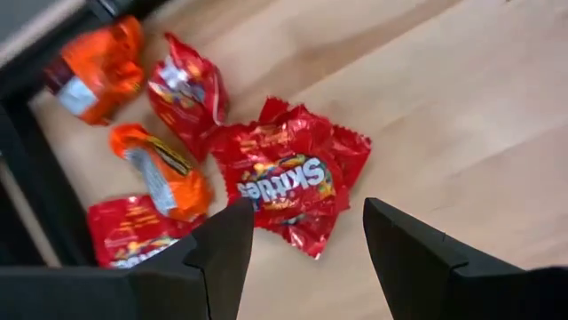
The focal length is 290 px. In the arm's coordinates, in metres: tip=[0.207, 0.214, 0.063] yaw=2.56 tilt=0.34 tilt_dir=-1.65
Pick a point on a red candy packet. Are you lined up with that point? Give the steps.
Red candy packet: pixel (186, 88)
Where the gripper would land: (320, 192)
Error right in the image ~ -0.075 m
Error up in the image ~ 0.060 m
Image right, in the arm's axes = (cos(yaw), sin(yaw)) = (cos(2.56), sin(2.56)) = (-0.836, 0.549)
Image up, in the arm's axes = (-sin(yaw), cos(yaw)) = (-0.549, -0.836)
Move = error right * image right + error up * image up = -0.075 * (-0.836, 0.549) + 0.060 * (-0.549, -0.836) = (0.030, -0.091) m
Goal = tip + move = (0.207, 0.214) + (0.030, -0.091) = (0.237, 0.123) m
Length of the move = sqrt(0.030**2 + (-0.091)**2) = 0.096 m
Lined up (within 0.02 m)? 0.096 >= 0.02, so no
